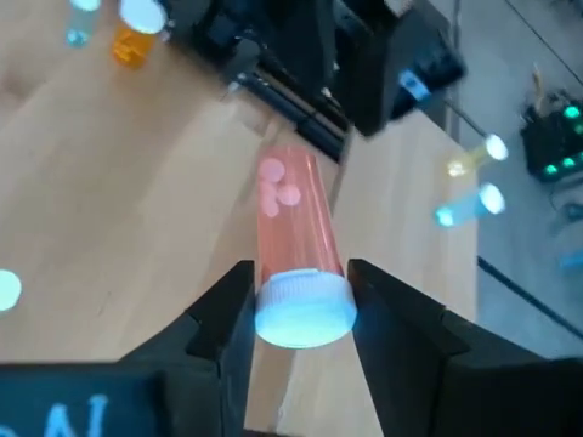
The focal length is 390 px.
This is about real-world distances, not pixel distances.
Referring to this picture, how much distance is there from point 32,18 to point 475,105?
319.3cm

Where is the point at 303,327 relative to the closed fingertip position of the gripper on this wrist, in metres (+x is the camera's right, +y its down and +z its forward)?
(-0.001, 0.010, -0.008)

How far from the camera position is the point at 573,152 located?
3030 millimetres

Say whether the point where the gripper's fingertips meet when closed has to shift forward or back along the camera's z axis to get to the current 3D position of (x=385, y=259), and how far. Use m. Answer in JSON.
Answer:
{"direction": "forward", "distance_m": 0.256}

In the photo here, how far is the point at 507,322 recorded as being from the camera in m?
2.23

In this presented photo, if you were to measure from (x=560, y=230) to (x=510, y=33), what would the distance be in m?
2.31

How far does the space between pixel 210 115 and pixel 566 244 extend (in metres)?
3.40

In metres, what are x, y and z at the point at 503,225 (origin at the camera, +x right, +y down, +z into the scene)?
(1.367, 0.042, 2.621)

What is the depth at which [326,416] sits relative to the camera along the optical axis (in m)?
0.27

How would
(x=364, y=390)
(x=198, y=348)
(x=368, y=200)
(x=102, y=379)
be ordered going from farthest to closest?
(x=368, y=200)
(x=364, y=390)
(x=198, y=348)
(x=102, y=379)

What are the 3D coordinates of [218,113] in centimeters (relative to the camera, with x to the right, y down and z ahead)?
(-9.5, -13.5, 50.0)

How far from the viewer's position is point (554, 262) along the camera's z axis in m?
2.83

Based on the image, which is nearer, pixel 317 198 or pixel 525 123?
pixel 317 198

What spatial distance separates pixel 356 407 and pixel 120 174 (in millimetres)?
309

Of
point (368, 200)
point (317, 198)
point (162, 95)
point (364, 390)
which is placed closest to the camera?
point (317, 198)

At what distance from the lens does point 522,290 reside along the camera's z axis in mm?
2450

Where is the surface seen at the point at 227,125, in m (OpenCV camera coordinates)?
(-0.083, -0.120, 0.502)

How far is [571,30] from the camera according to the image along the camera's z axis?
4.95 meters

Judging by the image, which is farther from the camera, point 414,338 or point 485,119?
point 485,119

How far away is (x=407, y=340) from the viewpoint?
7.3 centimetres

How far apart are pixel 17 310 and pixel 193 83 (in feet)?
1.07

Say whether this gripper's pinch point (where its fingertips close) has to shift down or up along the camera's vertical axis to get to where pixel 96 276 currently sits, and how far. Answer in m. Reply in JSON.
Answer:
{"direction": "down", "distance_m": 0.035}

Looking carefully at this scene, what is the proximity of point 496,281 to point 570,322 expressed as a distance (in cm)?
77.9

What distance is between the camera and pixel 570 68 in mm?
4569

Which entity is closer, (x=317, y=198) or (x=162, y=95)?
(x=317, y=198)

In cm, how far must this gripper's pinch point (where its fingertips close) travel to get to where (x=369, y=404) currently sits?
22.9

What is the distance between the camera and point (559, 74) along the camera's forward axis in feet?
14.62
